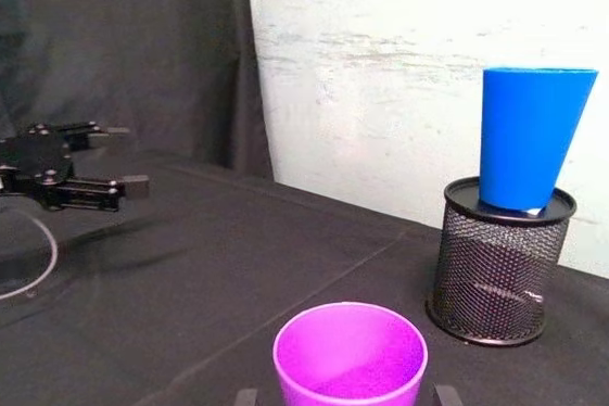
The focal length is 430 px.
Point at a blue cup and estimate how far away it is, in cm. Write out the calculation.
Pixel: (531, 105)
Opposite edges: (535, 208), (540, 68)
Span in the image = sqrt((540 - 535)^2 + (208 - 68)^2) = 140 px
Real span: about 8.5 cm
Depth = focal length * real span / span in the image = 430 * 8.5 / 140 = 26.1 cm
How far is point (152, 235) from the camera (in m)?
0.478
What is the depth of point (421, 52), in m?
0.703
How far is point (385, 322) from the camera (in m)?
0.199
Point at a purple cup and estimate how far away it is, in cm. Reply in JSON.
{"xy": [351, 358], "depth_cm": 21.5}
